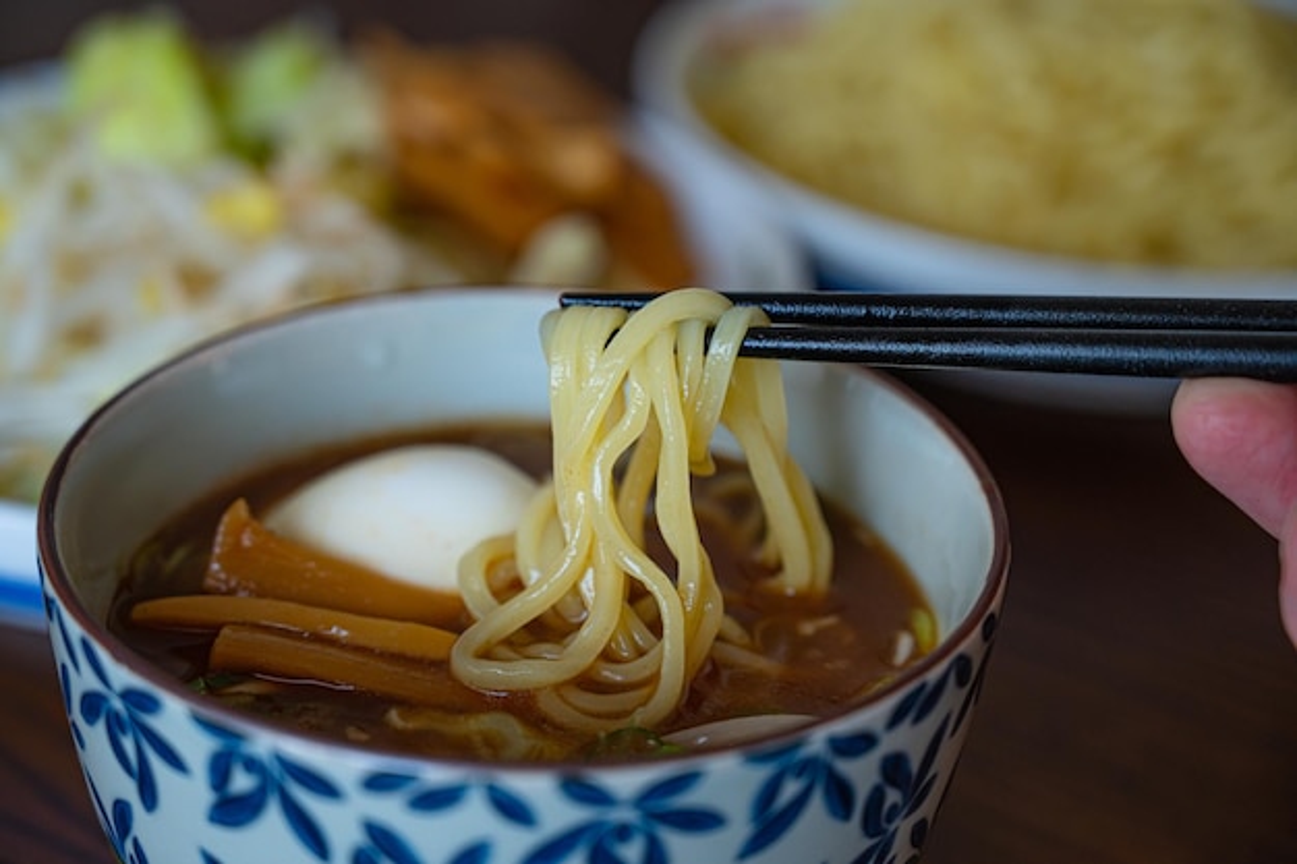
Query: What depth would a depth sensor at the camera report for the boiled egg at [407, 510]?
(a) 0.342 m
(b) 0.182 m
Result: a
